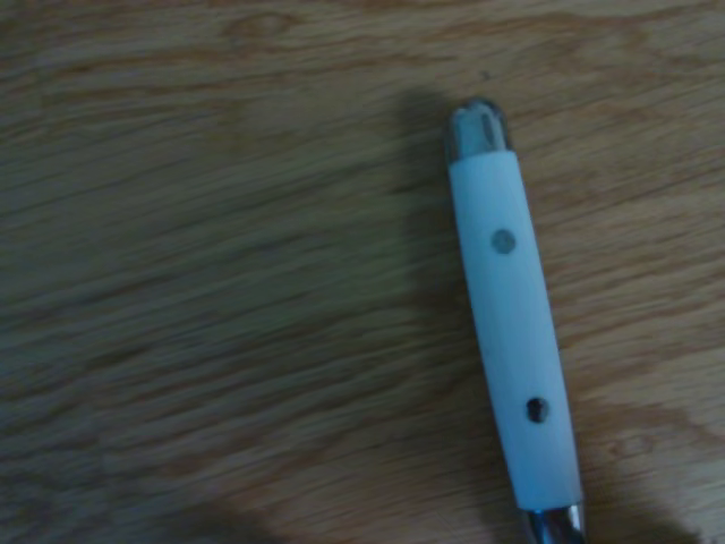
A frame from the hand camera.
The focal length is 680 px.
### How far back from the lens is the white handle at [509, 341] (cm)? No need to be exact.
Close to 14 cm.

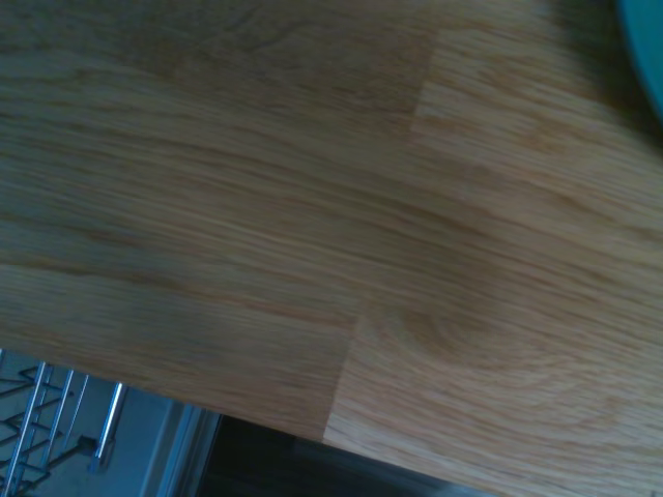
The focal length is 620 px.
### How far back from the lens is point [332, 396] (cm)? No need to be exact.
Close to 22 cm.

